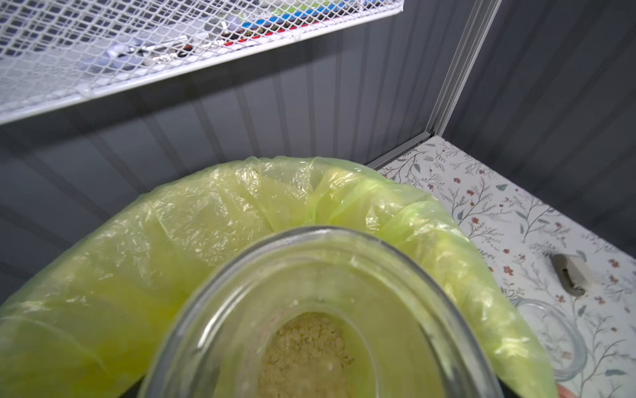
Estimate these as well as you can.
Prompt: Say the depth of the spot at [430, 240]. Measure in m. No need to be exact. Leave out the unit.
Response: 0.14

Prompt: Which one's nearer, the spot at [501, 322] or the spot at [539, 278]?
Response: spot at [501, 322]

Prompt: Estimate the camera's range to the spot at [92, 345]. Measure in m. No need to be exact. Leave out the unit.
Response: 0.14

